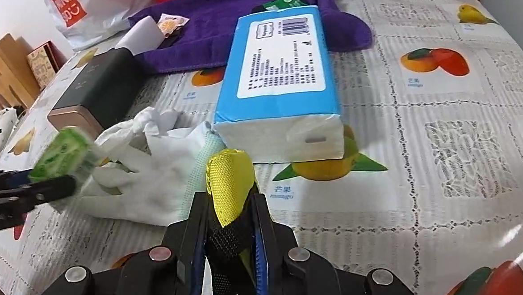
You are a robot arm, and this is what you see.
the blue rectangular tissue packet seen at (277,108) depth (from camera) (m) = 0.18
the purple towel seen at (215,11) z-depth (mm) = 463
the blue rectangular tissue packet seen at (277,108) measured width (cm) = 9
